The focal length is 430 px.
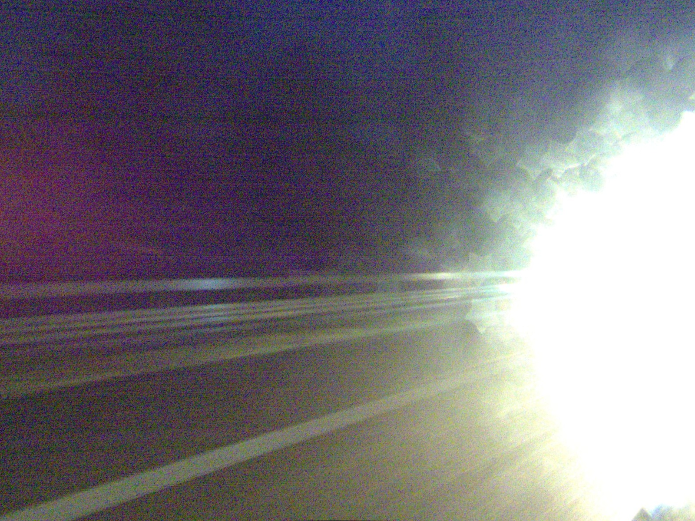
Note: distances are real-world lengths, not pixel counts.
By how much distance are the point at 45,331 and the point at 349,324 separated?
5.32 meters

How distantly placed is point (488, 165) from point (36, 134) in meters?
17.0

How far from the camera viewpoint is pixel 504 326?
381 inches

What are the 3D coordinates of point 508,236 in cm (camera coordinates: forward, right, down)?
(2364, 876, -124)

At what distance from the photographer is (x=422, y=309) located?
11.5 meters

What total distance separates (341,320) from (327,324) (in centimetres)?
51

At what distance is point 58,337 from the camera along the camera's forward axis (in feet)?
18.1

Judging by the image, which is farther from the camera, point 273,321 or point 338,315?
point 338,315

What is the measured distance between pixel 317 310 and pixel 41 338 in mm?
4464

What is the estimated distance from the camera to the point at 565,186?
29873 mm

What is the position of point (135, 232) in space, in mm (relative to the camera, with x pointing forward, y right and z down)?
(9422, -4664, -586)

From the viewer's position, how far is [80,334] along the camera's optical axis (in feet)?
18.5

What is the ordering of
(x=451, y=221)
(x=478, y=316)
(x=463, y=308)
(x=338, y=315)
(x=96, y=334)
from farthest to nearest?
(x=451, y=221) → (x=463, y=308) → (x=478, y=316) → (x=338, y=315) → (x=96, y=334)

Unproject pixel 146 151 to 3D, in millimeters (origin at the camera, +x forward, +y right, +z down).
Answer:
(11932, -5620, -2937)

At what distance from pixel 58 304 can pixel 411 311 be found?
7924 mm

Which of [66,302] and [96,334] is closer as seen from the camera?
[96,334]

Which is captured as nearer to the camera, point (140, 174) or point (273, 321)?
point (273, 321)

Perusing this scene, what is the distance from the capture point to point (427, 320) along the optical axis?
10.1 metres

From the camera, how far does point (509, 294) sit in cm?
1491

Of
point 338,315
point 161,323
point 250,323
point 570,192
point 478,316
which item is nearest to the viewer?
point 161,323

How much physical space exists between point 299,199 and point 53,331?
952cm

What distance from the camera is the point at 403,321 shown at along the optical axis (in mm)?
9483

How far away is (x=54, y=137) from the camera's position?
954 centimetres
